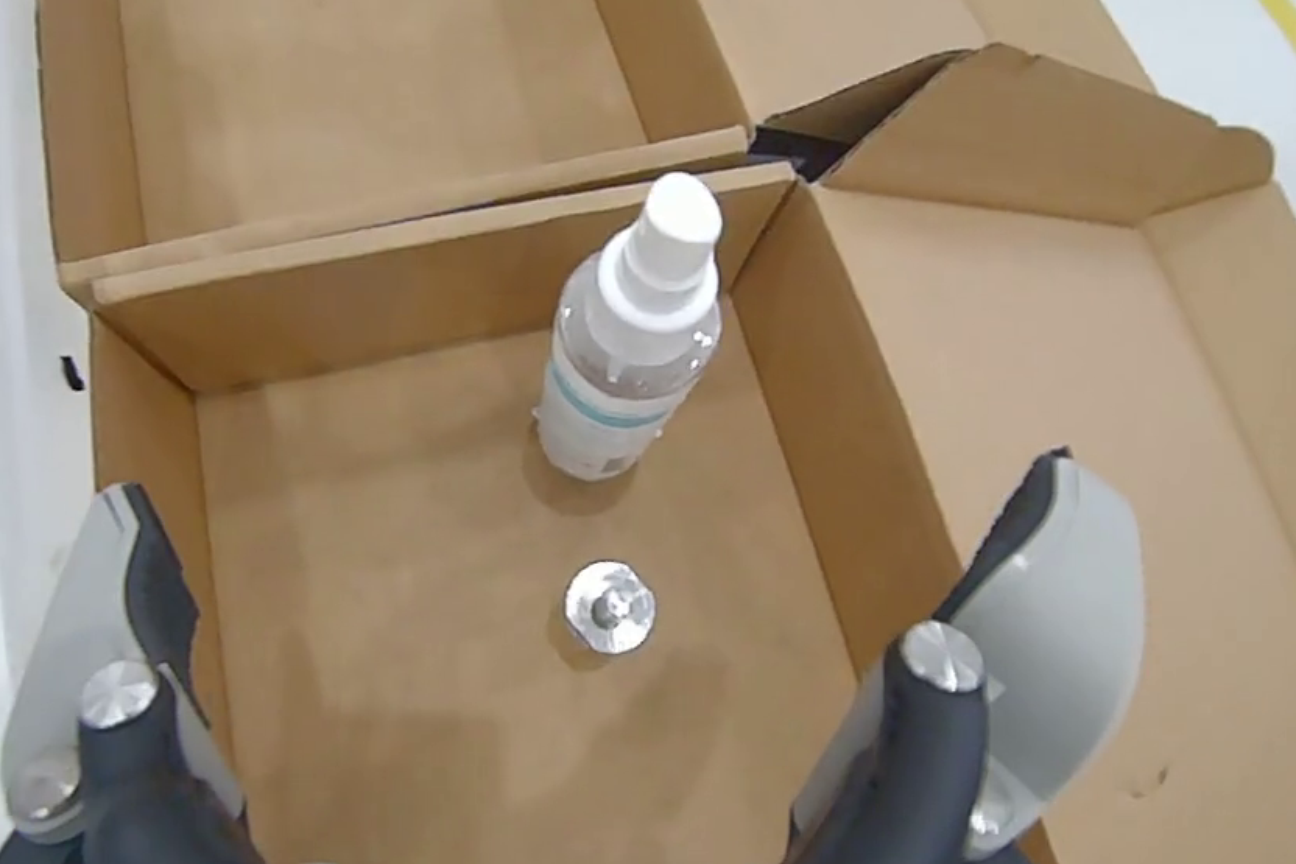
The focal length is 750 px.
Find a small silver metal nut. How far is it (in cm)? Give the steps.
Location: (605, 603)
Opposite edges: (575, 575), (642, 642)
Size in the image = √((642 - 575)² + (642 - 575)²) = 95 px
Physical size ≈ 3.1 cm
Depth = focal length · physical size / size in the image = 750 · 3.1 / 95 = 24.5 cm
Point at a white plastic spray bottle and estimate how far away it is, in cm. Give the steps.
Location: (631, 347)
Opposite edges: (567, 281), (701, 375)
Size in the image = √((701 - 567)² + (375 - 281)²) = 164 px
Physical size ≈ 3.9 cm
Depth = focal length · physical size / size in the image = 750 · 3.9 / 164 = 17.8 cm
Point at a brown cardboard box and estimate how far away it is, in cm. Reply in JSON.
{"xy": [368, 656], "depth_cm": 24.3}
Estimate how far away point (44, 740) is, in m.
0.09
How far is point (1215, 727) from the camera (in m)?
0.22
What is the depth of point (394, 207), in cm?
21.8
